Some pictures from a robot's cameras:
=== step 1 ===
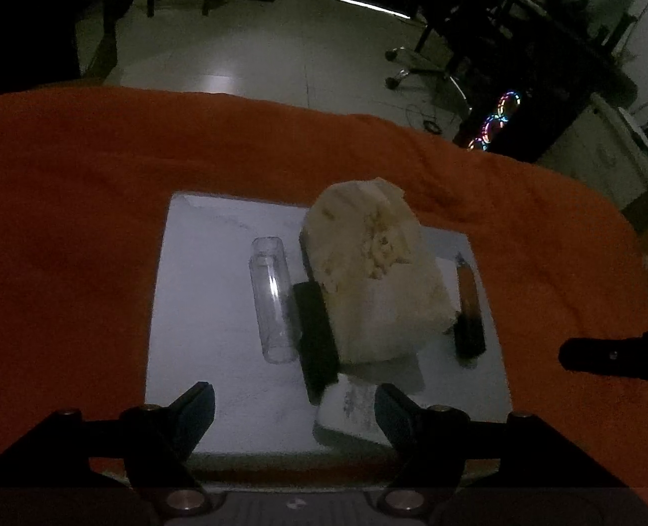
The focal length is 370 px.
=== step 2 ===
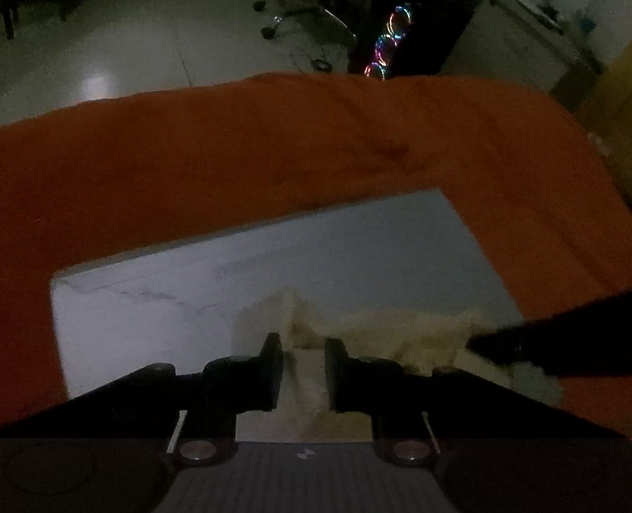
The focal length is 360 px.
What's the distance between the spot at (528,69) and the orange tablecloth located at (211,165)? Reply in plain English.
Around 94.7 cm, point to point.

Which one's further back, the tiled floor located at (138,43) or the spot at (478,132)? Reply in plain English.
I'd go with the tiled floor located at (138,43).

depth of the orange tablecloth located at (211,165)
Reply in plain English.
The depth is 33.9 cm.

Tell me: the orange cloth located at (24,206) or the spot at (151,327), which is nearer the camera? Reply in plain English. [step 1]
I'd say the spot at (151,327).

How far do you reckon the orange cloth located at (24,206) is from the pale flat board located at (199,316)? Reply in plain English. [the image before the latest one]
Close to 26.6 cm.

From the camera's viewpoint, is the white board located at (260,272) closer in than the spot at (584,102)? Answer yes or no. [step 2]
yes

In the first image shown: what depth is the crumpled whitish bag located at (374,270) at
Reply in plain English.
Close to 28.3 cm.

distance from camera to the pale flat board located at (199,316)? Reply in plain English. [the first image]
About 29.8 cm.

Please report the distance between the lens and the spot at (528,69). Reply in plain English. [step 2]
Depth: 79.3 cm.

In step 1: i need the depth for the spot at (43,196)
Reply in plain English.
Depth: 33.8 cm.

